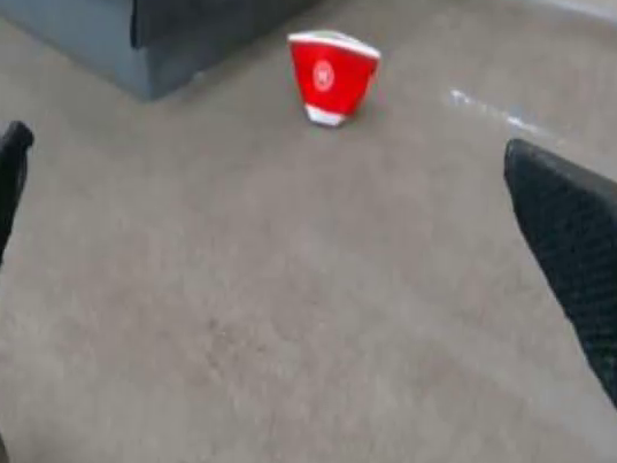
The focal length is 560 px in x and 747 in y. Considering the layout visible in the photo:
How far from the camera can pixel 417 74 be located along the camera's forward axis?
3.512 ft

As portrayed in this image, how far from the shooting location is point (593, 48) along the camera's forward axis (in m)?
1.139

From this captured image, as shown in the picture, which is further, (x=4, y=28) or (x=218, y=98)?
(x=4, y=28)

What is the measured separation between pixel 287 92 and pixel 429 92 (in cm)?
25.1

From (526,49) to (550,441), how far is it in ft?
2.329

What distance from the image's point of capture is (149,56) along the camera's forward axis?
36.67 inches

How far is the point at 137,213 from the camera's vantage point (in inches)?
31.50

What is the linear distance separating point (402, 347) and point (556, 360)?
0.525ft

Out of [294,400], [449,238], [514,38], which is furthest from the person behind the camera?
[514,38]

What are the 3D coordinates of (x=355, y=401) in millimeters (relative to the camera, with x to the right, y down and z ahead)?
(46, 132, 610)

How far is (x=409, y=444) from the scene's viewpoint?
1.907ft

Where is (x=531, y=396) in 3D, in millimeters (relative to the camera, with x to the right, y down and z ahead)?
(224, 125, 621)

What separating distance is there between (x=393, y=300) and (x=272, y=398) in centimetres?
18.4

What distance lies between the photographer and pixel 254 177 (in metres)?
0.858

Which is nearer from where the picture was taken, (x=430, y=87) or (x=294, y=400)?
(x=294, y=400)

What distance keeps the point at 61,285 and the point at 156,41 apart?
35.7 centimetres

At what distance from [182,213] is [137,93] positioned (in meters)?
0.290

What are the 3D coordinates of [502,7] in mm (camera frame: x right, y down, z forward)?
(417, -367, 1261)

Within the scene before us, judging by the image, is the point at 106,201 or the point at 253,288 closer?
the point at 253,288

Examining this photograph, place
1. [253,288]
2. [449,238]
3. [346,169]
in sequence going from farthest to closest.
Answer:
[346,169], [449,238], [253,288]

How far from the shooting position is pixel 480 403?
61.4cm

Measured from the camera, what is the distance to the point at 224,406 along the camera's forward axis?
59.8 cm

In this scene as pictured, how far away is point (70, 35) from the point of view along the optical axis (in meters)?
1.068
